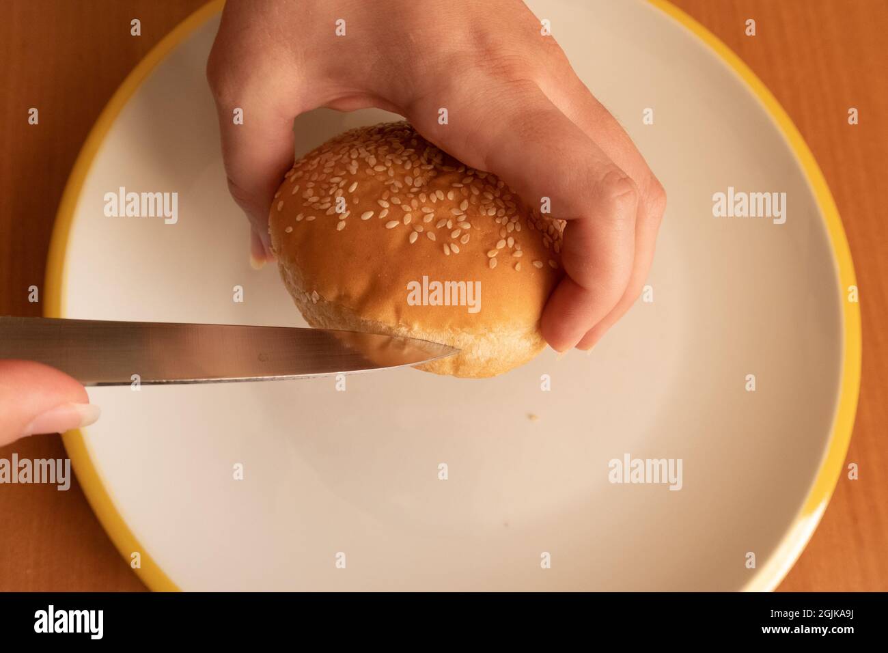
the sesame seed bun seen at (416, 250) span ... 8 cm.
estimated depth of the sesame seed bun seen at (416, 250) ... 23 cm.
